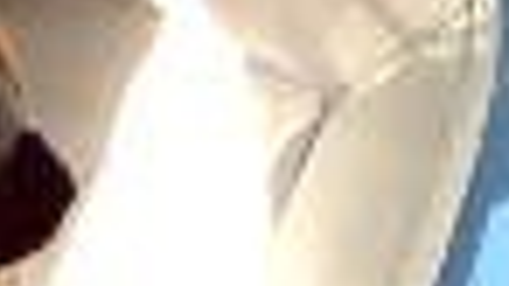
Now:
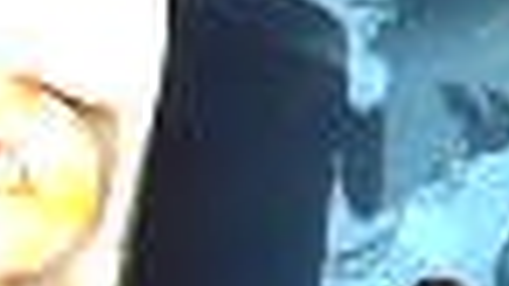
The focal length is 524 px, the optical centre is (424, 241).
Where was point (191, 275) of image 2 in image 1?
hidden
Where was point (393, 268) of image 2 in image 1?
out of view
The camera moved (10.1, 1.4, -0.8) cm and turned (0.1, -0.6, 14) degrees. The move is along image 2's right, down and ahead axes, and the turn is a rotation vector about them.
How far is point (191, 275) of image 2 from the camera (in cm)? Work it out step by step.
Same point in image 1: hidden, so can't triangulate
Depth by eye ≈ 31.1 cm
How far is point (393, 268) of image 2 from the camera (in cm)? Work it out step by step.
Same point in image 1: out of view, so can't triangulate
Depth by eye ≈ 37.8 cm
